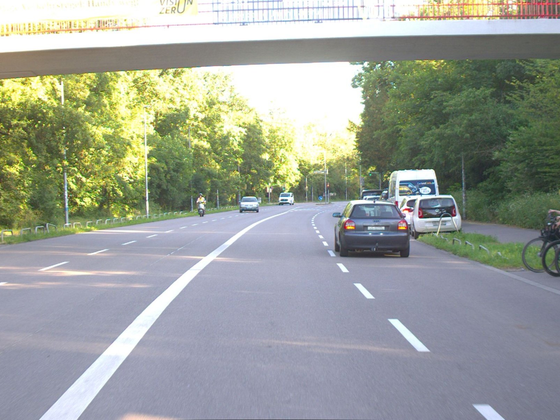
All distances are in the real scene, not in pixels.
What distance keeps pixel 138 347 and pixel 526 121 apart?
1647 inches

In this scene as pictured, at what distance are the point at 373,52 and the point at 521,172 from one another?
1674cm

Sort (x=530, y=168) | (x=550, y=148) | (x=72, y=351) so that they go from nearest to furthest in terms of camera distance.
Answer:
(x=72, y=351) → (x=550, y=148) → (x=530, y=168)

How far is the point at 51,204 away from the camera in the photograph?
2375 inches

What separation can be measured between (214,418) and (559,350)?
16.7 ft

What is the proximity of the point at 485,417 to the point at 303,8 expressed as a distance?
80.0 ft

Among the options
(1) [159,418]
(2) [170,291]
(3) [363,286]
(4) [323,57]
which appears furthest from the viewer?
(4) [323,57]

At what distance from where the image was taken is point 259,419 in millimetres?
8192

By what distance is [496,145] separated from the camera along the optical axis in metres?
52.8

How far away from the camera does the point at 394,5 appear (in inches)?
1252

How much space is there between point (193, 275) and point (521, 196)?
30.2 metres

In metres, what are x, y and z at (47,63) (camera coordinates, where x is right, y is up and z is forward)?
(-6.26, 3.93, 32.22)

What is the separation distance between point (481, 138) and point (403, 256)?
79.4 ft

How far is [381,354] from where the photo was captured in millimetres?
11561

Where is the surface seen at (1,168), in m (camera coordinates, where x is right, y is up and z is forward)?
(-12.55, 1.84, 53.94)

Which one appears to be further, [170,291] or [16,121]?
[16,121]

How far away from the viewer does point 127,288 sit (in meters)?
18.8

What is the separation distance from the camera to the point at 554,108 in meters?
44.3

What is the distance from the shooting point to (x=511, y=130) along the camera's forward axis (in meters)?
52.1

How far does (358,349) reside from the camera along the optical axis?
39.2 feet

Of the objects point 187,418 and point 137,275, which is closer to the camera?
point 187,418

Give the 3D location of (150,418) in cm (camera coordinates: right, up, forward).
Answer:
(-88, -141, 814)

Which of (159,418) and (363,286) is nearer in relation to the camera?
(159,418)
